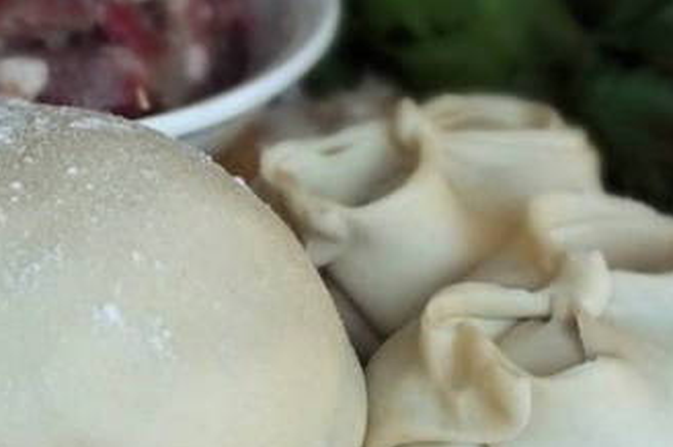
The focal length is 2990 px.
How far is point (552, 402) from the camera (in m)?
0.516
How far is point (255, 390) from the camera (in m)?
0.500
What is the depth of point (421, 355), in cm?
53.0
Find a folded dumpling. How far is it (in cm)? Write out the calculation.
Pixel: (421, 195)
Endpoints: (306, 245), (581, 134)
Size in pixels = √((581 − 306)² + (245 − 134)²) = 297 px
Actual size ≈ 5.7 cm
Depth = focal length × actual size ÷ size in pixels = 2990 × 5.7 ÷ 297 = 57.4 cm
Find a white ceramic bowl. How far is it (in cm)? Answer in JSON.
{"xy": [204, 119], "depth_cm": 59.6}
